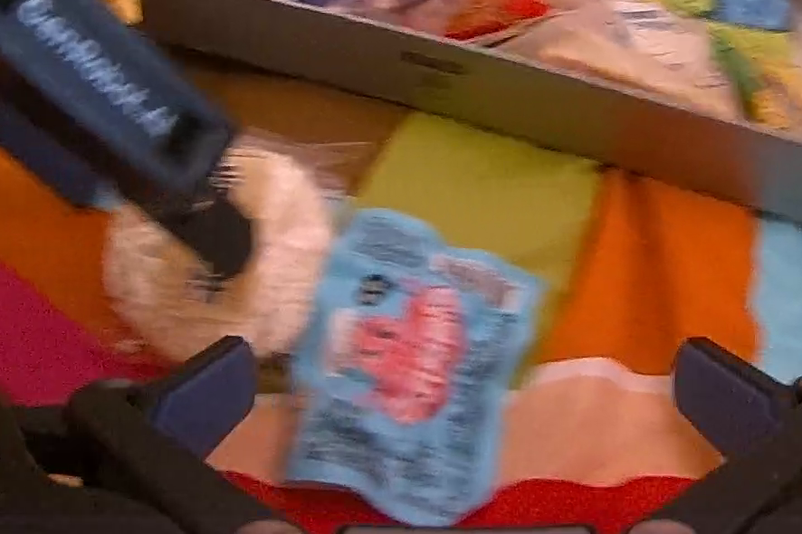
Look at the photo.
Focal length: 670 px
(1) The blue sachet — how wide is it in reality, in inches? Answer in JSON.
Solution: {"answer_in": 2.3}
